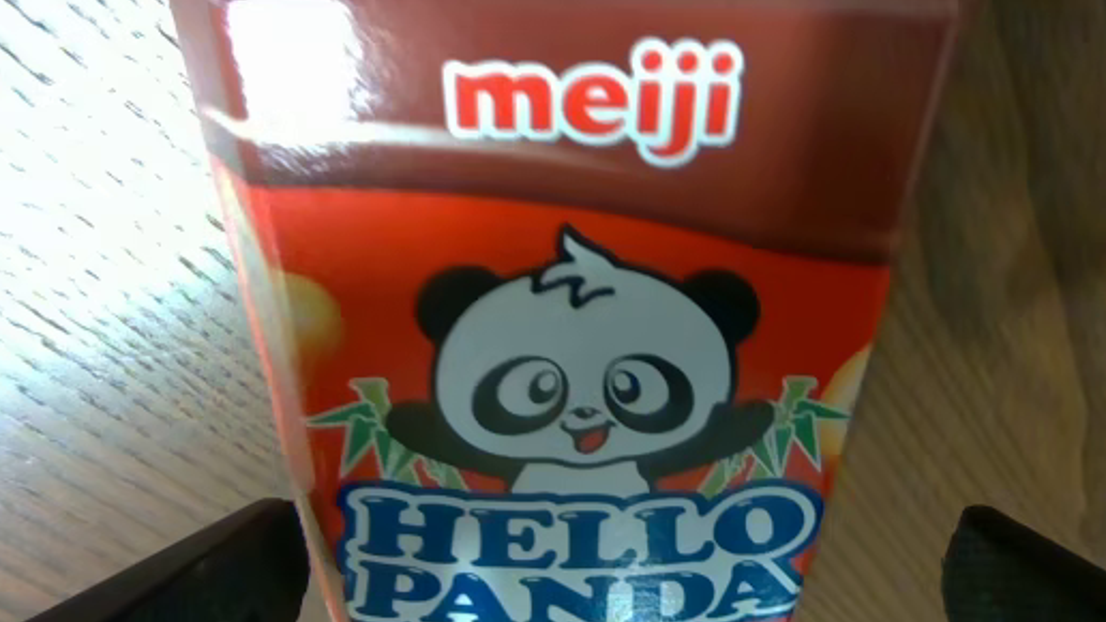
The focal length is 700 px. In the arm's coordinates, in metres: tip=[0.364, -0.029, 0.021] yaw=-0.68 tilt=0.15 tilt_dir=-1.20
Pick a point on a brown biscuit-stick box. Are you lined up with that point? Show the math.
Brown biscuit-stick box: pixel (564, 140)
Spot straight below the gripper: (612, 540)
Offset right in the image ≈ -0.005 m
Offset up in the image ≈ 0.060 m
Image right, in the arm's axes = (cos(yaw), sin(yaw)) = (cos(-0.68), sin(-0.68)) = (0.778, -0.629)
Image up, in the arm's axes = (-sin(yaw), cos(yaw)) = (0.629, 0.778)
Move = offset right * image right + offset up * image up = -0.005 * (0.778, -0.629) + 0.060 * (0.629, 0.778) = (0.034, 0.050) m
Target = tip + move = (0.364, -0.029) + (0.034, 0.050) = (0.398, 0.021) m
Length of the move = sqrt(0.034^2 + 0.050^2) = 0.060 m
Lined up (within 0.02 m)? 0.060 >= 0.02, so no
